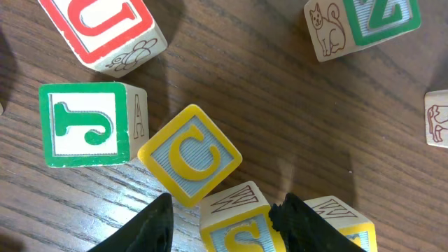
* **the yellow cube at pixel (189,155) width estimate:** 3.0 cm
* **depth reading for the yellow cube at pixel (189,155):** 8.6 cm
